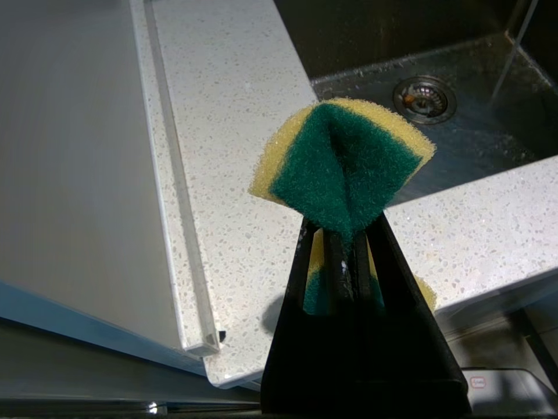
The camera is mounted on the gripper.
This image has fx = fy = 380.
Query: How much distance separates the camera from the counter at [226, 87]? Measure in inches.
Result: around 17.2 inches
Query: I want to know how far the spot at pixel [436, 98] is from the camera. Measure in inches.
Result: around 27.2 inches
Query: In this picture, how far from the camera is the spot at pixel [360, 29]? Measure in inches.
Result: around 26.0 inches
